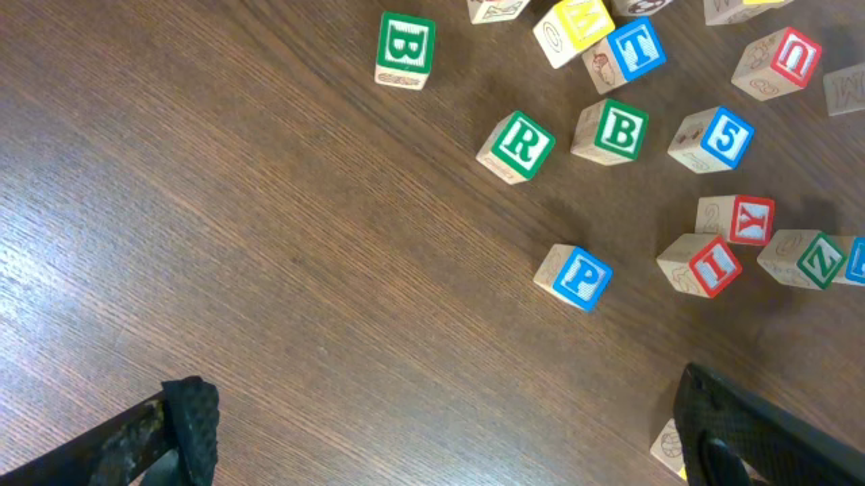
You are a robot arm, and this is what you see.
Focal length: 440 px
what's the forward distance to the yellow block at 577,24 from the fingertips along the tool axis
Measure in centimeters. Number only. 21.7
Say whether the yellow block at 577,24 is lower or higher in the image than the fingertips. higher
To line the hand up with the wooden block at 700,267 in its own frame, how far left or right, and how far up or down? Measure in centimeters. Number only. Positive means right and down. 17.1, 6.4
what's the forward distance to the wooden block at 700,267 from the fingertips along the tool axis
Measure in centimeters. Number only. 17.2
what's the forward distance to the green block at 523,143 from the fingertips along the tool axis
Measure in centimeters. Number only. 18.4
